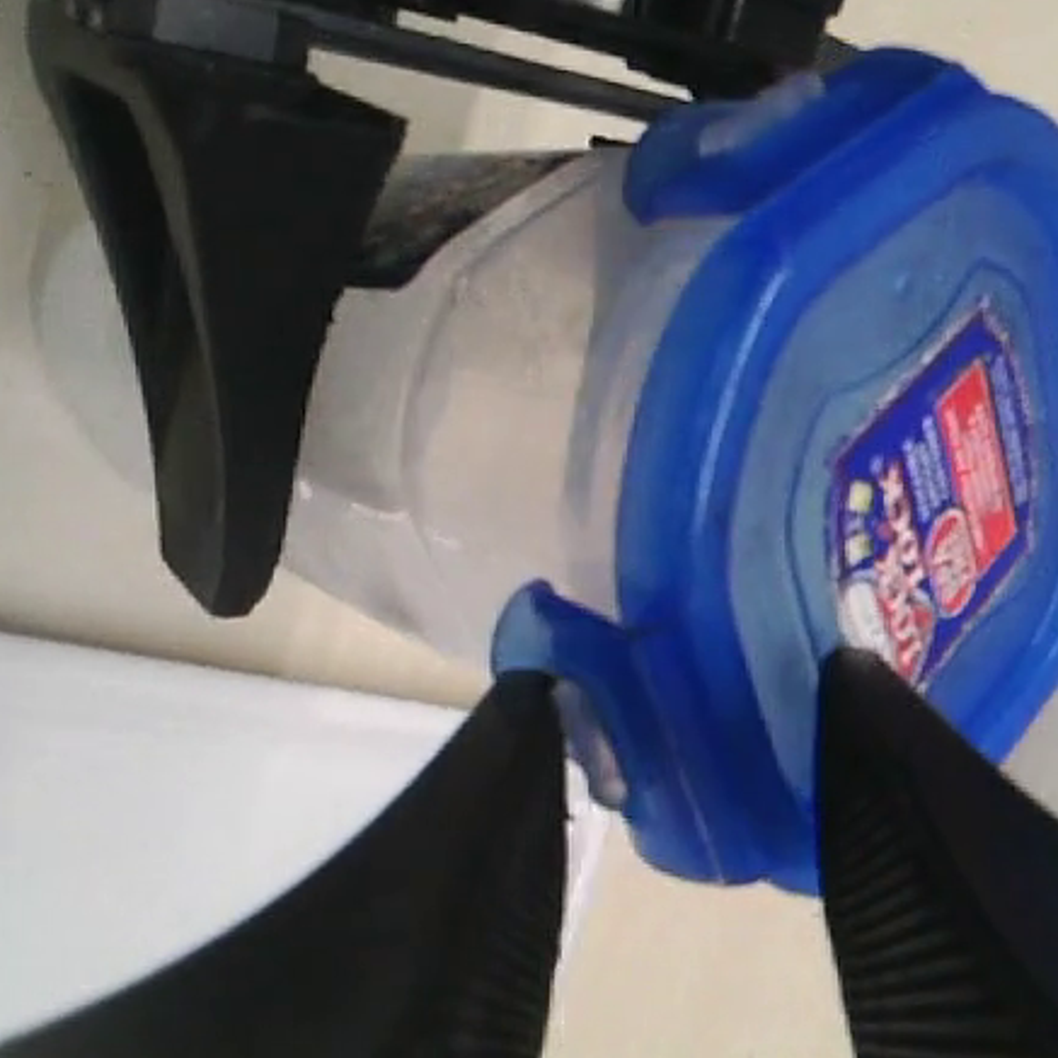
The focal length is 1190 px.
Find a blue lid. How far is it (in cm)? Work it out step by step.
Position in the image: (880, 453)
Edge pixels: (725, 880), (952, 66)
Apparent size = √((952 - 725)² + (880 - 66)²) = 845 px
True size ≈ 8.4 cm
Distance from the camera = focal length · true size / apparent size = 1190 · 8.4 / 845 = 11.8 cm
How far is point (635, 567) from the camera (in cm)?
11.2
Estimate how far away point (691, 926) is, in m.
0.393
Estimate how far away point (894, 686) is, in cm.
10.6
